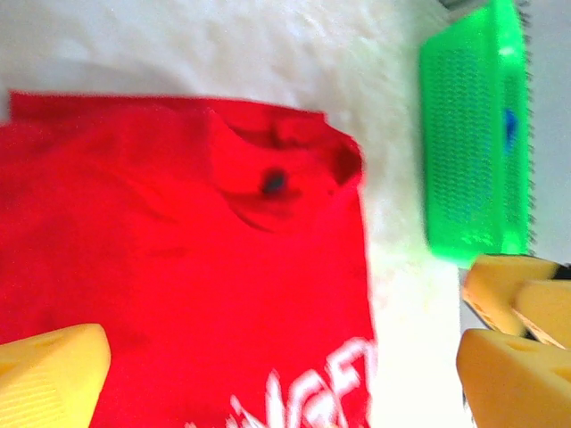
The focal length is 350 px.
Prompt: What left-right shift would put the TCP in line with the red cloth seen at <193, 226> (millimetres)?
Response: Roughly 44 mm to the left for the red cloth seen at <193, 226>.

Prompt: Robot self-check: advance 950 mm in gripper direction; still short of the green basket seen at <473, 62>? (Y/N)
Response: N.

Prompt: how far forward must the claw go to be level with the red cloth seen at <193, 226>
Report lengths in millimetres.
Response: Something like 83 mm.

Prompt: Relative to the gripper's current aim, how far over and up or down is the green basket seen at <473, 62> (millimetres)?
Response: Go 226 mm to the right and 56 mm up.

